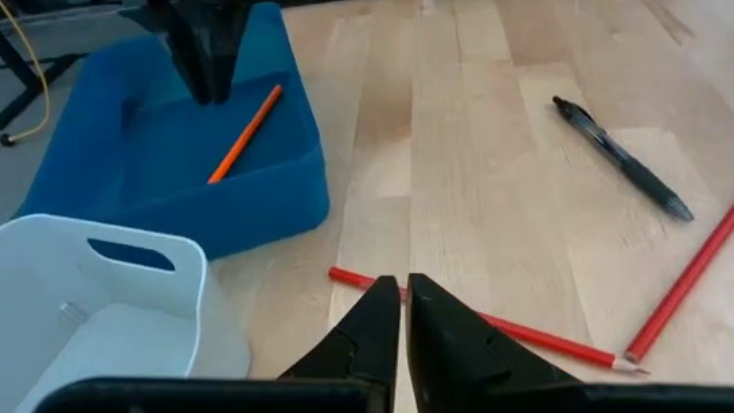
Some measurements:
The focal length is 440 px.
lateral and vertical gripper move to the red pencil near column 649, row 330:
13.4 centimeters right and 7.1 centimeters down.
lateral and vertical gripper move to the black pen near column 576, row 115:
15.1 centimeters right and 1.7 centimeters up.
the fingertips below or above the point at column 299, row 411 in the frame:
Above.
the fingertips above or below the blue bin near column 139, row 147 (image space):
Below.
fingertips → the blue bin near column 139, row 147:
37.5 centimeters.
